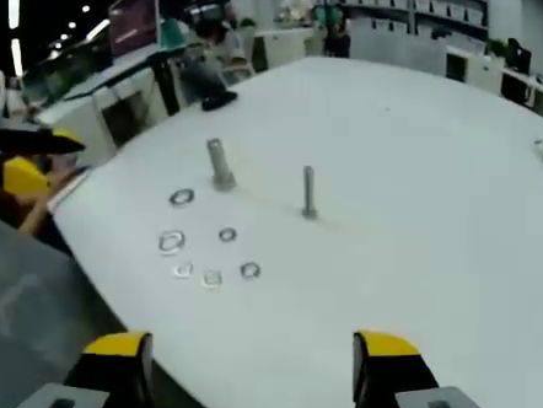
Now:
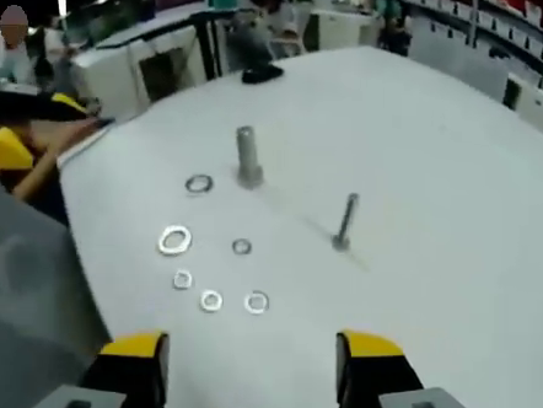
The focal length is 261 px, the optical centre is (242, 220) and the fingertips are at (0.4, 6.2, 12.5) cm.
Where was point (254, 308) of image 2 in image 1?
[248, 275]
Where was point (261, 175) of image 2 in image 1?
[233, 179]
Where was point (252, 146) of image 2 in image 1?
[222, 156]
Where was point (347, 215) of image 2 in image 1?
[308, 187]
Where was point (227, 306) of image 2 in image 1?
[225, 281]
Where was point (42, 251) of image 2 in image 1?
[52, 275]
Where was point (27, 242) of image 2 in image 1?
[37, 270]
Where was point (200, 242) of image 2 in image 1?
[192, 239]
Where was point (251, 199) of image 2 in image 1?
[228, 199]
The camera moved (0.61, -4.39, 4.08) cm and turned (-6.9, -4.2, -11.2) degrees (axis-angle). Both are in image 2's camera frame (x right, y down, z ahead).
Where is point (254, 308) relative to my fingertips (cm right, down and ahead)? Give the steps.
Same point in image 1: (248, 275)
Lens distortion: small
With the camera's turn undone = (248, 275) rotated by (6.9, 4.2, 11.2) degrees = (259, 245)
Shift in y = 245 - 308 = -63 px
Pixels from centre = 245 - 220 = 25 px
Depth = (focal length × move down - pixels from centre × move ahead) / shift = (261 × (-4.39) - 25 × 4.08) / (-63) = (-1145.79 - 102) / (-63) = -1247.79 / (-63) = 19.8 cm
Right of the camera ≈ 0.9 cm
Down from the camera ≈ 7.0 cm
Offset = (right, down, depth) - fingertips = (0.9, 7.0, 19.8) - (0.4, 6.2, 12.5) = (0.5, 0.8, 7.3) cm
Is that point where the fingertips would close? no
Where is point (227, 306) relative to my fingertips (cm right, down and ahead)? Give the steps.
Same point in image 1: (225, 281)
Lens distortion: small
With the camera's turn undone = (225, 281) rotated by (6.9, 4.2, 11.2) degrees = (236, 246)
Shift in y = 246 - 306 = -60 px
Pixels from centre = 246 - 220 = 26 px
Depth = (focal length × move down - pixels from centre × move ahead) / shift = (261 × (-4.39) - 26 × 4.08) / (-60) = (-1145.79 - 106.08) / (-60) = -1251.87 / (-60) = 20.9 cm
Right of the camera ≈ -1.2 cm
Down from the camera ≈ 7.2 cm
Offset = (right, down, depth) - fingertips = (-1.2, 7.2, 20.9) - (0.4, 6.2, 12.5) = (-1.6, 1.0, 8.4) cm
Is that point where the fingertips would close? no
